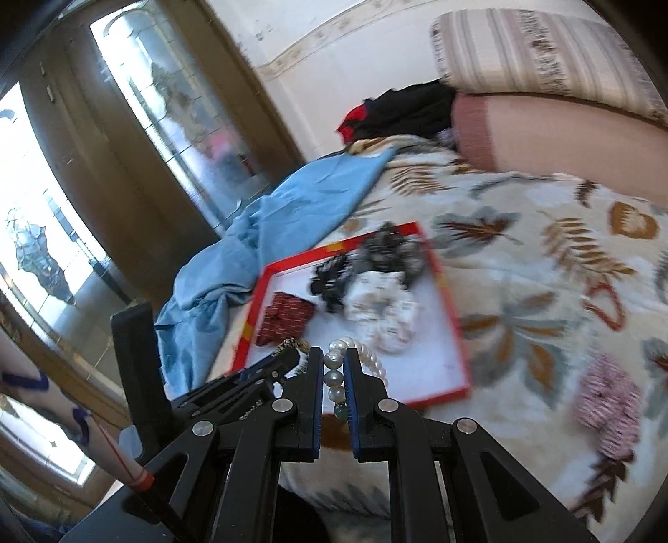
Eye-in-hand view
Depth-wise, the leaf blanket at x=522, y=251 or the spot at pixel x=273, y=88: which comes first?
the leaf blanket at x=522, y=251
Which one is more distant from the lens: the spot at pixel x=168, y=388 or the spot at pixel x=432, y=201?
the spot at pixel x=432, y=201
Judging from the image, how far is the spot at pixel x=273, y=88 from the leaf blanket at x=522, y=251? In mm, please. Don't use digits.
one thousand two hundred seventy-six millimetres
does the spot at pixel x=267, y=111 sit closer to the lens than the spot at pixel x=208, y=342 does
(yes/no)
no
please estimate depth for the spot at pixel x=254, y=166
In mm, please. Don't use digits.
one thousand sixty-three millimetres
